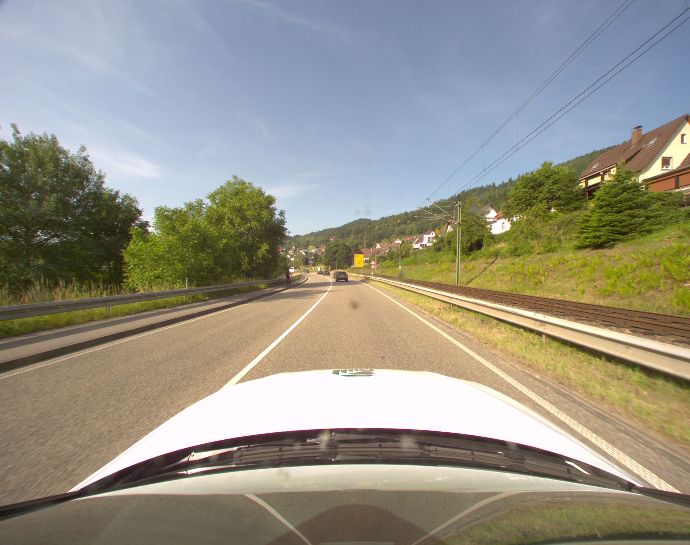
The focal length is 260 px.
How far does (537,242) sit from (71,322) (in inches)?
1084

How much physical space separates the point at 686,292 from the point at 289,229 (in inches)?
1124

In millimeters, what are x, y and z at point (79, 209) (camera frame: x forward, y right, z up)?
(19217, -20144, 4543)

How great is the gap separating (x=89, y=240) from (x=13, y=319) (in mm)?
22290

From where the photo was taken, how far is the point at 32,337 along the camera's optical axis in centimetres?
545

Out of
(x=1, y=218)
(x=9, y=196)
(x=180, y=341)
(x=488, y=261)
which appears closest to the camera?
(x=180, y=341)

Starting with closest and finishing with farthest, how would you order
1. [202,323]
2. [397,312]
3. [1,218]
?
[202,323] < [397,312] < [1,218]

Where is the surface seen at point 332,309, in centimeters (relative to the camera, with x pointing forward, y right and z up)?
(1011, -70, -147)

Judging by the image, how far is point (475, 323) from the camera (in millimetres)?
6038

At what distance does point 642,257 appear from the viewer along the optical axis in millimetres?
12138

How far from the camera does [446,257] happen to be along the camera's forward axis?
142 ft

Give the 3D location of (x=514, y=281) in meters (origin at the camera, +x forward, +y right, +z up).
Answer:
(18.98, 12.11, -0.77)

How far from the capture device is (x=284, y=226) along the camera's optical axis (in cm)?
2875

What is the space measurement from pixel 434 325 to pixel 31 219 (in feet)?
82.8

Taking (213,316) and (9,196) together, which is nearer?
(213,316)

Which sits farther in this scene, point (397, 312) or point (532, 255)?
point (532, 255)

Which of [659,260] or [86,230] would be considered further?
[86,230]

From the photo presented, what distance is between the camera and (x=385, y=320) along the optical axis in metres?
7.69

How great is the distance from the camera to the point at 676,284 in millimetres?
9681

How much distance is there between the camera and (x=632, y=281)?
11.5 meters

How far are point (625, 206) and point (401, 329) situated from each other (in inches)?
675

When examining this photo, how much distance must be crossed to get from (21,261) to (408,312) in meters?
23.6

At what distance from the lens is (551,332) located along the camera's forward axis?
13.9 ft
